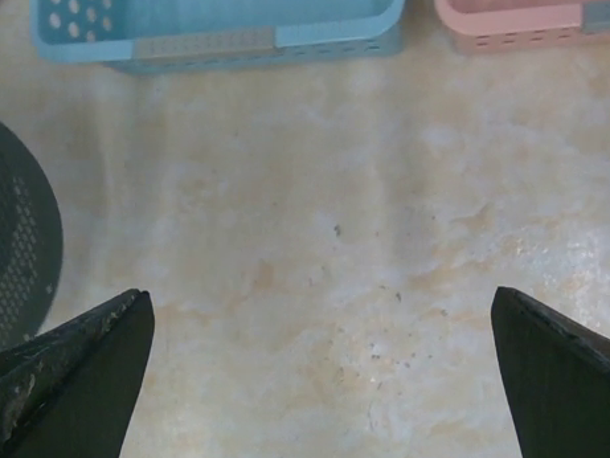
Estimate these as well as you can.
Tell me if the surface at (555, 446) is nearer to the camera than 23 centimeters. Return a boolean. true
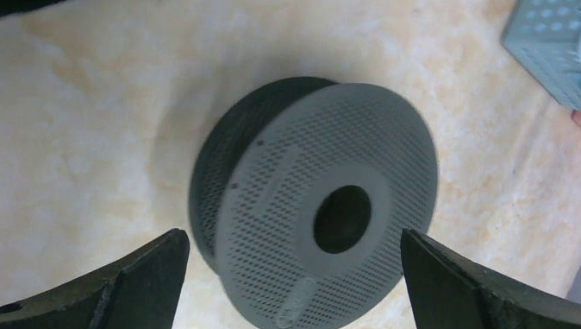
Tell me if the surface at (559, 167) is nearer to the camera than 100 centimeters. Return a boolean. true
